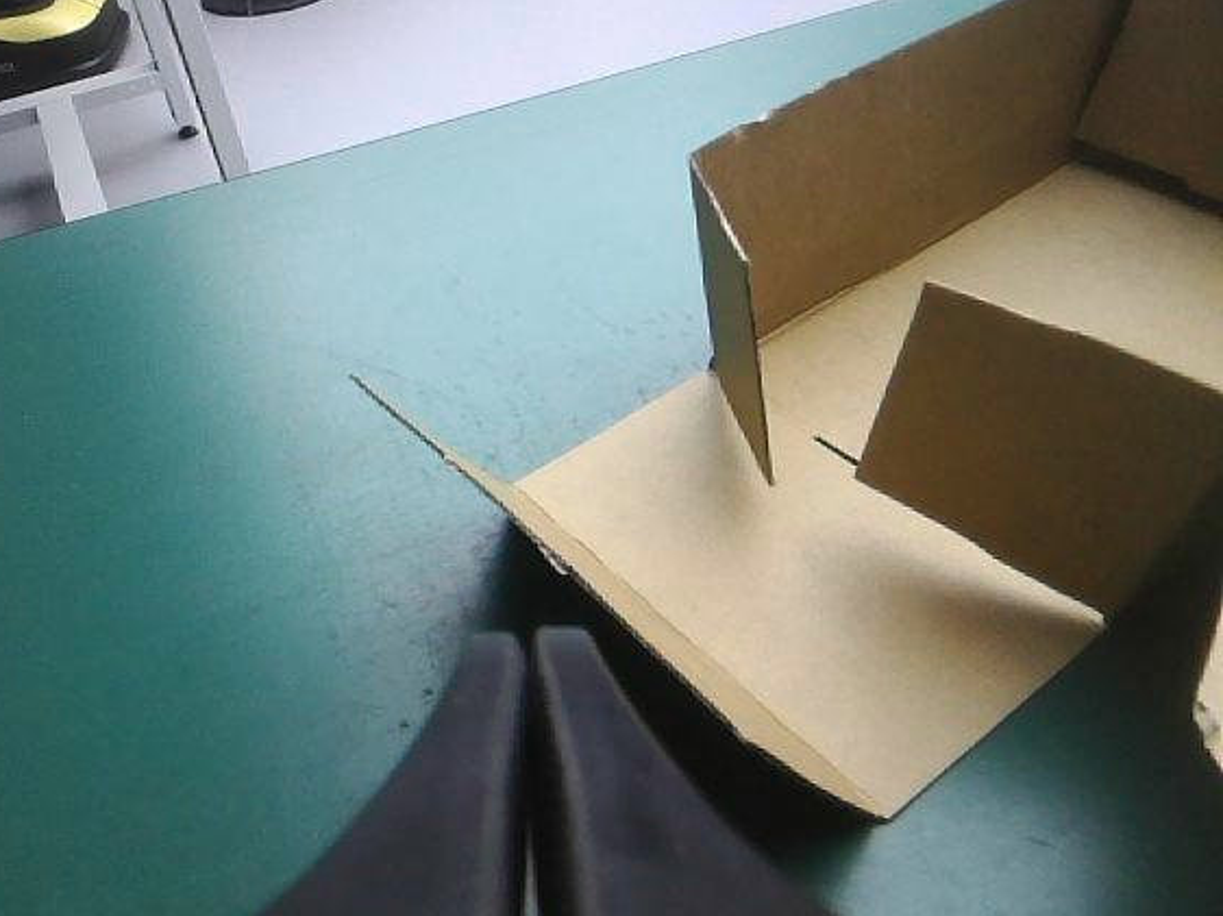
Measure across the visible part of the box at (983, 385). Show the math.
Actual size ≈ 20.4 cm
Edges: (753, 123), (1148, 573)
Size in pixels = √((1148 - 753)² + (573 - 123)²) = 599 px
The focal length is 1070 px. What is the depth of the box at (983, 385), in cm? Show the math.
Depth = focal length × actual size / size in pixels = 1070 × 20.4 / 599 = 36.4 cm
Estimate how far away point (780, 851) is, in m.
0.30
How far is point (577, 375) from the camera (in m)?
0.47
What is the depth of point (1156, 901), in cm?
27.9
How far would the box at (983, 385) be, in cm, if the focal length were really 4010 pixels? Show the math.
Depth = focal length × actual size / size in pixels = 4010 × 20.4 / 599 = 136.6 cm
